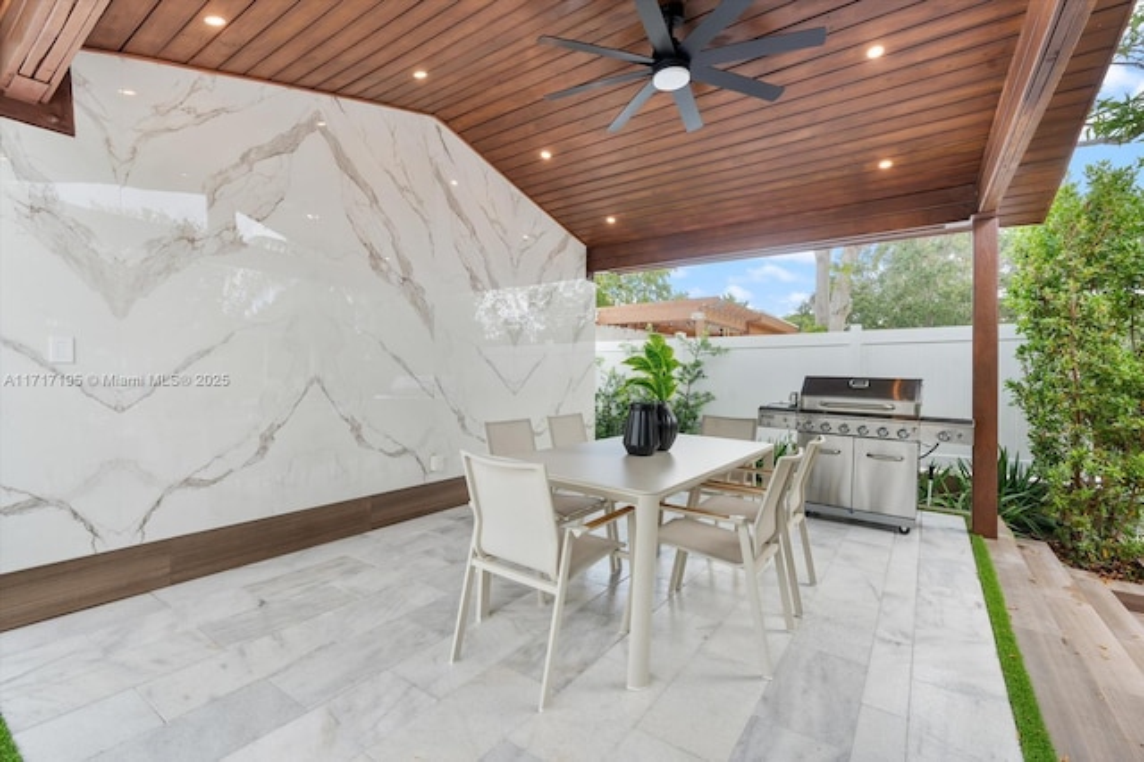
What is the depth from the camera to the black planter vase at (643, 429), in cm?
277.0
